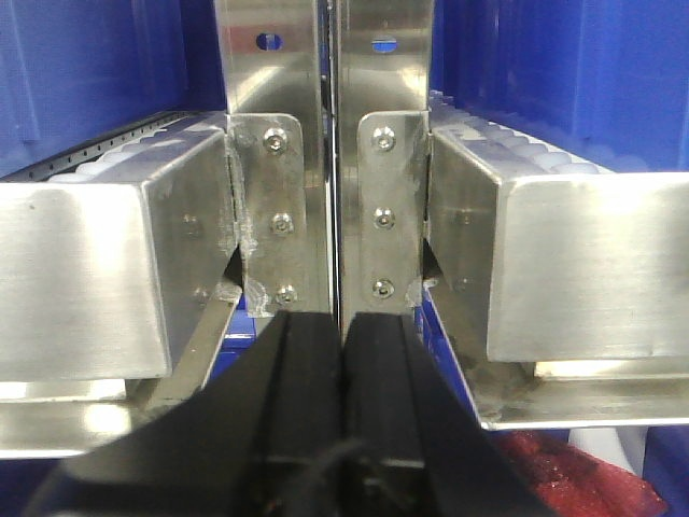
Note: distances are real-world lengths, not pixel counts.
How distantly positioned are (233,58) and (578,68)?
0.639 ft

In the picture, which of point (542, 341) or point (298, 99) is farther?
point (298, 99)

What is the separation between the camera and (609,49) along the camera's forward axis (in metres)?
0.286

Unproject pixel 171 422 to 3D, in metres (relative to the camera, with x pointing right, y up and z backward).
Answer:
(-0.021, -0.024, -0.070)

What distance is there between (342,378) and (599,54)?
0.915ft

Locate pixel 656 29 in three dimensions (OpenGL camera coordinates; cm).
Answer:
(15.1, 9.6, -24.9)

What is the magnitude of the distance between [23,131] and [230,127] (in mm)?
111

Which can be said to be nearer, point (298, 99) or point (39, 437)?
point (39, 437)

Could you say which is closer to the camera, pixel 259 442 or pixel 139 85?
pixel 259 442

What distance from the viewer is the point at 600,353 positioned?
191 millimetres

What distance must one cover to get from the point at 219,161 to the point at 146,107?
205mm

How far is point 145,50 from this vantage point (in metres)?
0.472

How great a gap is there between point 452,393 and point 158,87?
17.48 inches

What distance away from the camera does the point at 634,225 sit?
0.175 meters

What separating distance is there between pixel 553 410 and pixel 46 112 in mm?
303

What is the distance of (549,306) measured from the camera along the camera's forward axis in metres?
0.186

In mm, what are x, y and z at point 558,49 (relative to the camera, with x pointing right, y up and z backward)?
(143, 118, -339)

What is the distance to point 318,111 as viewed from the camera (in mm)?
280

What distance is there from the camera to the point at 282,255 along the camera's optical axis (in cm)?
31.9

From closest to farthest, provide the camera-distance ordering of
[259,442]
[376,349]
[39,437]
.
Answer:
1. [259,442]
2. [376,349]
3. [39,437]

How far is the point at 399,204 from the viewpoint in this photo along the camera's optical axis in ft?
1.013

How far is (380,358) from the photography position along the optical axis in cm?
9.1

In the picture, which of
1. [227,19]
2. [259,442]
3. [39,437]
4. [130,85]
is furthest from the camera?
[130,85]
